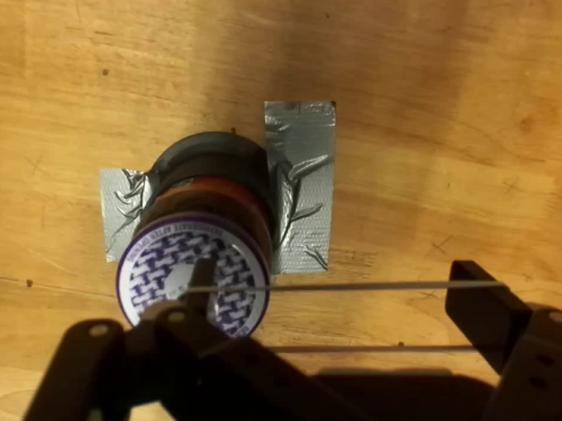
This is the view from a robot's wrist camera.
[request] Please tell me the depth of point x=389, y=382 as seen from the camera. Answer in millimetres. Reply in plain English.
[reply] Around 95 millimeters.
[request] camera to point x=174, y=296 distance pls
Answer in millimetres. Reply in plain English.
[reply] It's 180 millimeters away.
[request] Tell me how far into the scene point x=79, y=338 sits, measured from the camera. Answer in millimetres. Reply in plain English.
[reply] I'd say 101 millimeters.
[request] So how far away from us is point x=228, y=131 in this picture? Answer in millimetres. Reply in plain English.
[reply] Its depth is about 292 millimeters.
